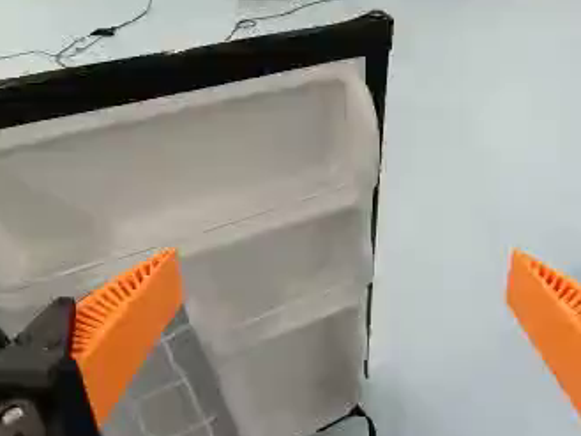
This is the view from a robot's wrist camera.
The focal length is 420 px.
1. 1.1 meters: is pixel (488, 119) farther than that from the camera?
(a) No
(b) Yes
(b)
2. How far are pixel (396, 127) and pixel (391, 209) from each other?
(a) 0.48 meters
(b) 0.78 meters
(a)
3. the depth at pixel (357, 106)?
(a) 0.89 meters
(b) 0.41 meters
(b)
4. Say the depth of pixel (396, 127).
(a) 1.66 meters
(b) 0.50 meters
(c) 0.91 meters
(a)
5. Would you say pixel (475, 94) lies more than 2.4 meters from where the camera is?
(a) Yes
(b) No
(b)
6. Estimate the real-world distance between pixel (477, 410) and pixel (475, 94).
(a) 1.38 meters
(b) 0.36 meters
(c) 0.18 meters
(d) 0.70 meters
(a)
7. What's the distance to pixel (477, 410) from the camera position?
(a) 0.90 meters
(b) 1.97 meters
(a)
